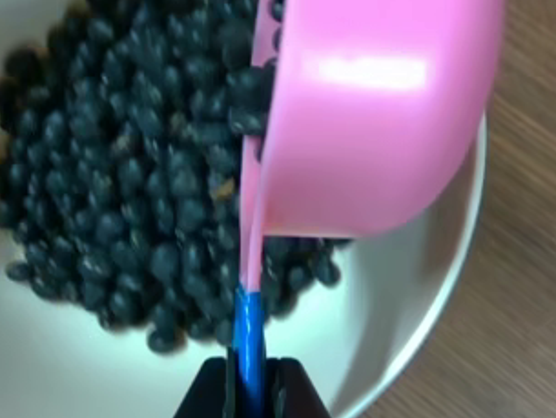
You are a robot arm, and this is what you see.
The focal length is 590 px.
### Could you estimate how far point (432, 375) is from the camera, in meters? A rough figure will do.
0.23

### Would you say point (50, 6) lies more than 0.083m from where the camera is? Answer yes or no.
yes

### How far into the scene is point (163, 139), counting from the camera, in meters? A rough figure will do.
0.18

### I'm trying to figure out if point (502, 167) or point (144, 176) is closer to the camera. Which?
point (144, 176)

### Is it point (525, 190) or point (15, 250) that's closer to the camera?
point (15, 250)

